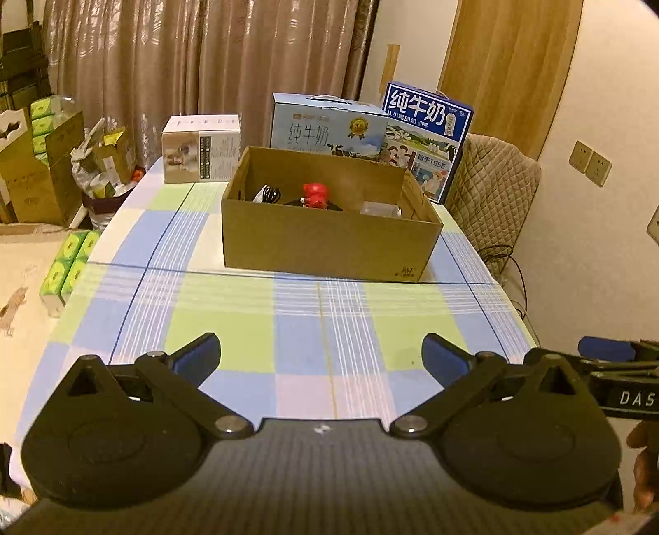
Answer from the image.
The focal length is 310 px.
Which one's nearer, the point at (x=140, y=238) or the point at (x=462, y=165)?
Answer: the point at (x=140, y=238)
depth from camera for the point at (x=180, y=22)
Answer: ~1.103 meters
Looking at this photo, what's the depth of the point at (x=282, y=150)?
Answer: ~0.607 meters
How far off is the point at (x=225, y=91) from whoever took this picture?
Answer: ~1.433 meters
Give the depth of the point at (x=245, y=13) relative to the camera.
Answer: ~1.158 meters
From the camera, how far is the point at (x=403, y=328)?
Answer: ~0.483 meters
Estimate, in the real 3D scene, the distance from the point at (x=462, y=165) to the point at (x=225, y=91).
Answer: ~1.288 meters
